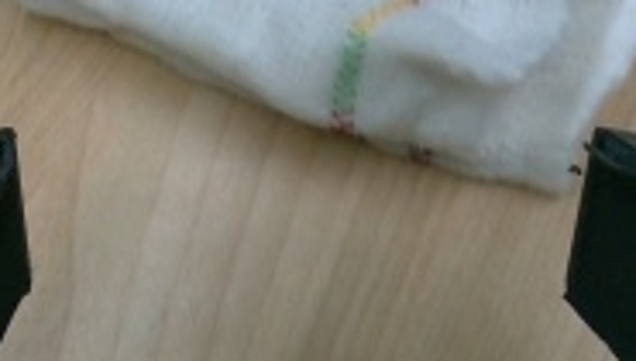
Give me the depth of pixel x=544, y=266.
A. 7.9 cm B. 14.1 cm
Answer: B
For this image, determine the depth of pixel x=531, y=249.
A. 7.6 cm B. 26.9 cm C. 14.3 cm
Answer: C
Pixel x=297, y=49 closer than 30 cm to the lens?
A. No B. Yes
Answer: B
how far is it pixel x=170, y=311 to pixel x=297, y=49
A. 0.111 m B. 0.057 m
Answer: B
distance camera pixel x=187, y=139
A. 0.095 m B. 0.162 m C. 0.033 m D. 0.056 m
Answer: B
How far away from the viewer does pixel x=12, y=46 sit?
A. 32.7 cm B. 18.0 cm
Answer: B
